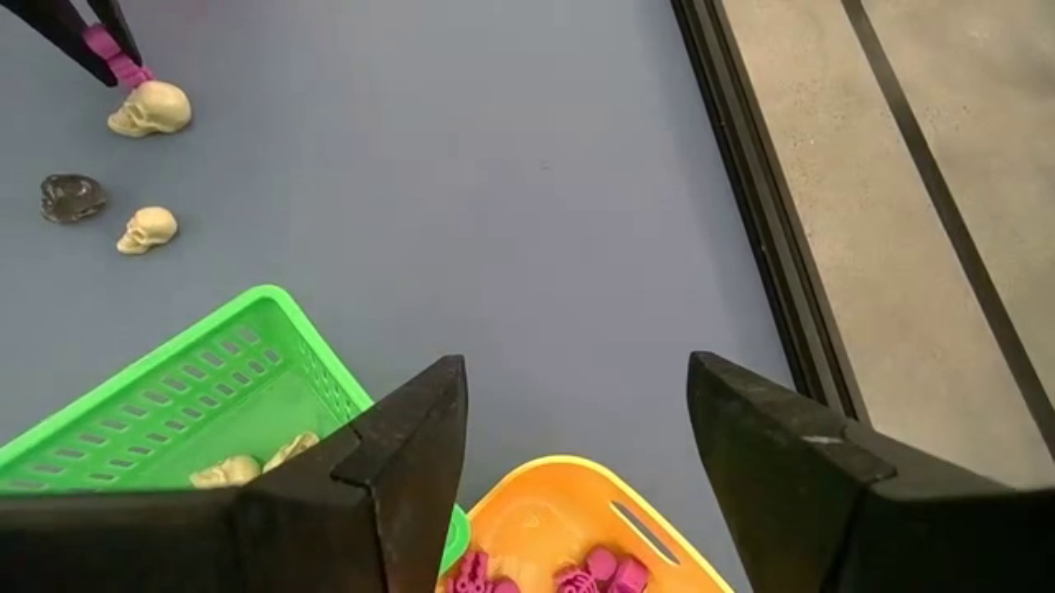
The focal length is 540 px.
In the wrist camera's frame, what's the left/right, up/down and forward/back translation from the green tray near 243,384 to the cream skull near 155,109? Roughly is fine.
5 centimetres left, 12 centimetres up, 3 centimetres forward

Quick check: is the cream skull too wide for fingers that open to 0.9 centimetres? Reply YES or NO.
YES

